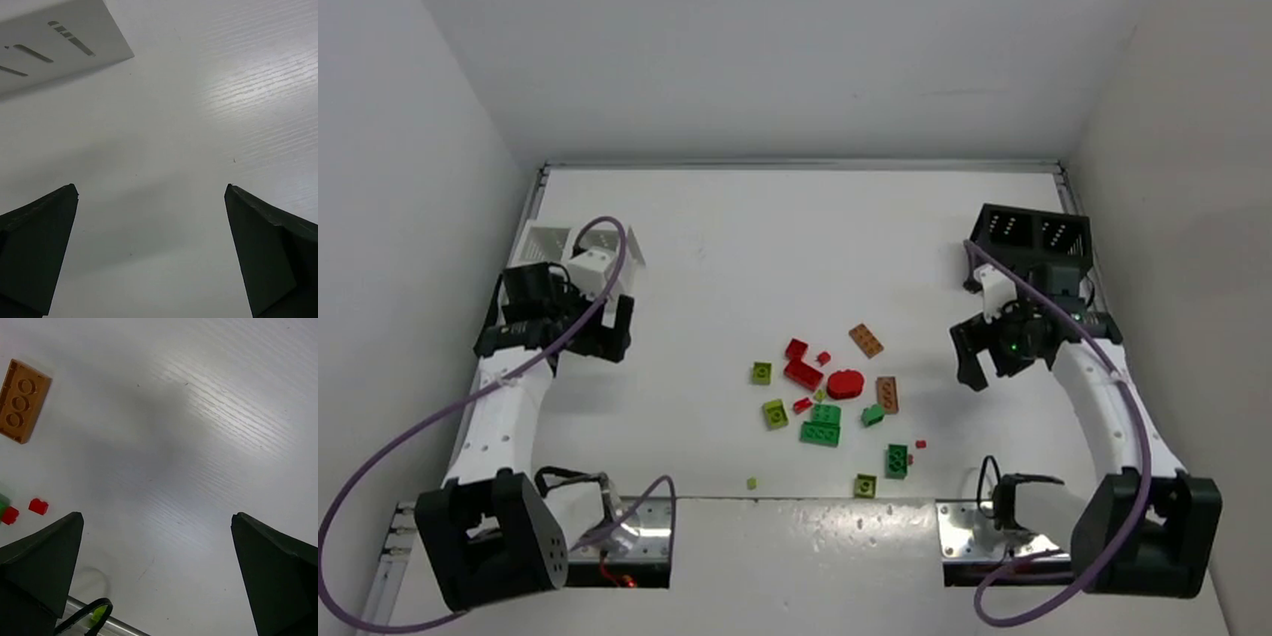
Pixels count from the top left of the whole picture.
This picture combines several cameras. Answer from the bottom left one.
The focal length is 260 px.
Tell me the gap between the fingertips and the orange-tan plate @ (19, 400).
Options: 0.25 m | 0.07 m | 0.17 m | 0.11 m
0.17 m

